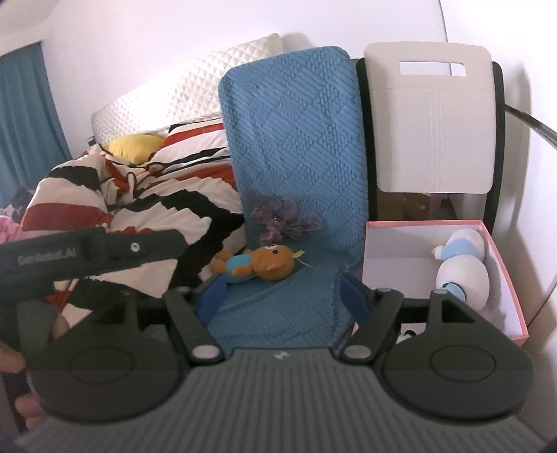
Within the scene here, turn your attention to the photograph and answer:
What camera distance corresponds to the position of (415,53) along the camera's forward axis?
0.401m

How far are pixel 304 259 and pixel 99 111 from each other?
194.6 centimetres

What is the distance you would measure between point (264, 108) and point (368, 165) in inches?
10.78

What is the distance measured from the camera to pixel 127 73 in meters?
1.366

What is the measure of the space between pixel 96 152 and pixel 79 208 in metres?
0.929

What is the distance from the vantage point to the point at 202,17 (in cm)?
107.5

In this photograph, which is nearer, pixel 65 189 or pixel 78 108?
pixel 65 189

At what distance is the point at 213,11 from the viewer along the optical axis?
41.26 inches

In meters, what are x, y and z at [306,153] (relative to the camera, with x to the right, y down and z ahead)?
(0.052, -0.138, 0.574)

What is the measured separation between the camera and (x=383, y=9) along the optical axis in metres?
0.870

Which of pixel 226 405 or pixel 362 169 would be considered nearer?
pixel 226 405

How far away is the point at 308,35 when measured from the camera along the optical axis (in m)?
1.036

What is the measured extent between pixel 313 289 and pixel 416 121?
446 mm

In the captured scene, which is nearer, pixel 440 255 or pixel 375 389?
pixel 375 389

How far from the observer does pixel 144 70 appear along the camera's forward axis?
132.3 cm

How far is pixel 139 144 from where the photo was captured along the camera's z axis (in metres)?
1.339

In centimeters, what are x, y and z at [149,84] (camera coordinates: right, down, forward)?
(-81.8, -80.3, 129.1)

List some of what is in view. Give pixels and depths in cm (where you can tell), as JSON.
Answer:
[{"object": "brown bear toy", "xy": [258, 266], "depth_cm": 61.4}, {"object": "yellow pillow", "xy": [133, 146], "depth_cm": 133.5}, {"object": "pink box", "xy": [505, 289]}, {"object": "blue quilted mat", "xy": [295, 139], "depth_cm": 56.9}, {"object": "purple fabric flower", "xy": [283, 218], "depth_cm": 67.2}]
